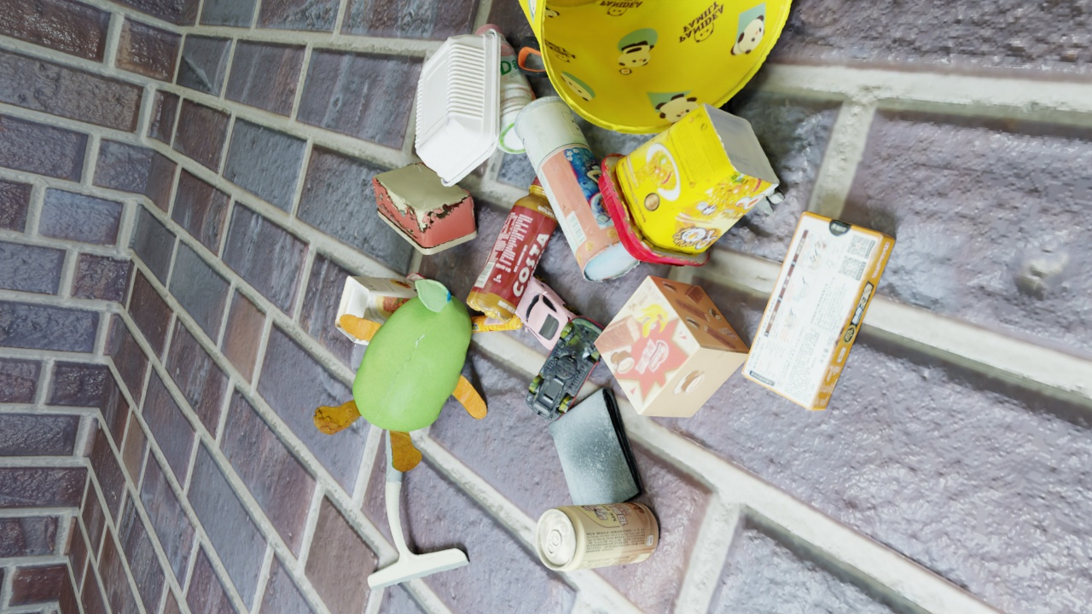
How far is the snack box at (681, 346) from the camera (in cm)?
73.5
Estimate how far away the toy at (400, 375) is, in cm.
100.2
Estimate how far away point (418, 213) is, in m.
1.036
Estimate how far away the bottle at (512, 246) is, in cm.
91.8
